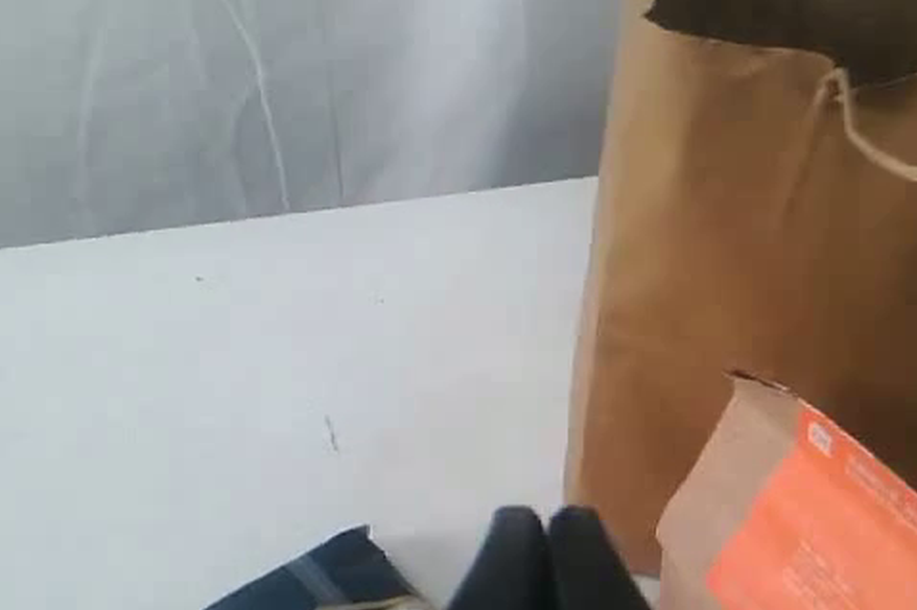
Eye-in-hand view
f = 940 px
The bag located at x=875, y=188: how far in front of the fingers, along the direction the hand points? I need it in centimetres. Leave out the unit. 20.1
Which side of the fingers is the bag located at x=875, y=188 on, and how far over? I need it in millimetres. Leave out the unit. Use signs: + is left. -108
